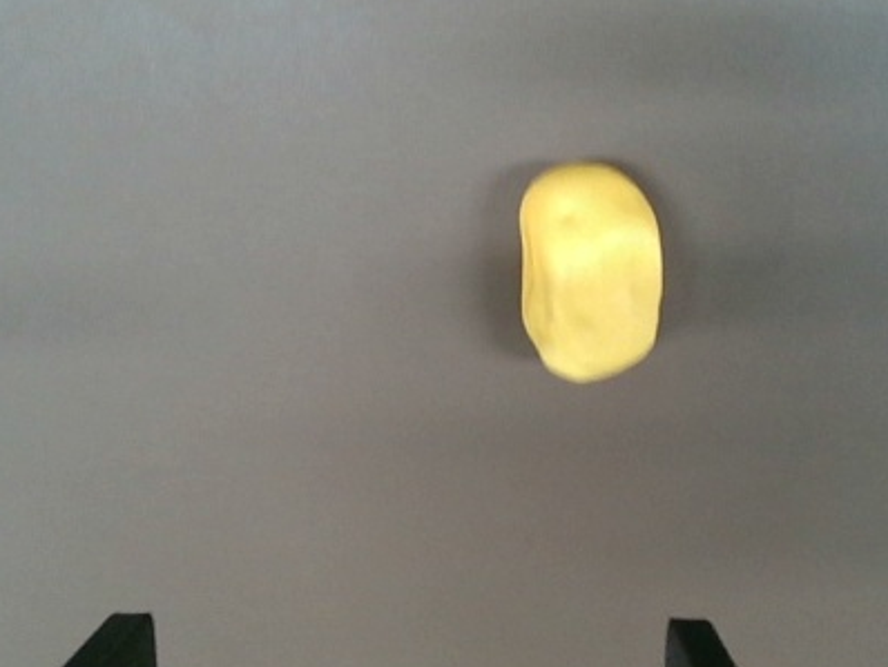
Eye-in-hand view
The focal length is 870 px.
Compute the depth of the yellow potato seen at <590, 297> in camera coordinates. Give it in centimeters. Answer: 32.5 cm
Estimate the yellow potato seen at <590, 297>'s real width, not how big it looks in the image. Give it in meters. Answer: 0.053 m
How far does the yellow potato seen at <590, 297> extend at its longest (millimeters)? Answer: 85 mm
